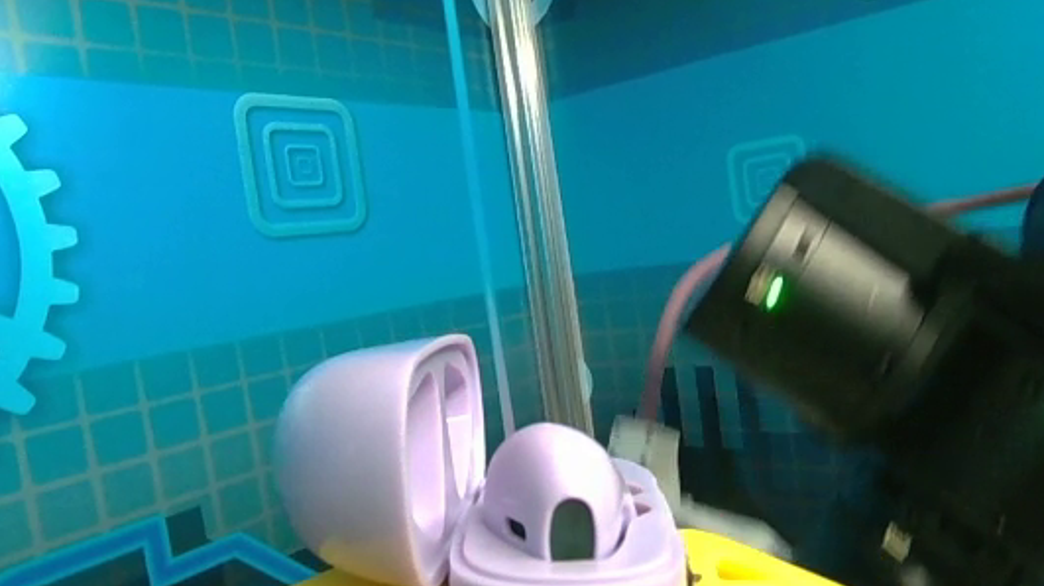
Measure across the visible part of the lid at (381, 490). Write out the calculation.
True span ~ 2.1 cm
Endpoints: (372, 348), (388, 583)
Span in pixels = sqrt((388 - 372)**2 + (583 - 348)**2) = 236 px
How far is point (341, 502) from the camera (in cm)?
6.0
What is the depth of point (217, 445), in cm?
55.9
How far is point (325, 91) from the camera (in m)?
0.66
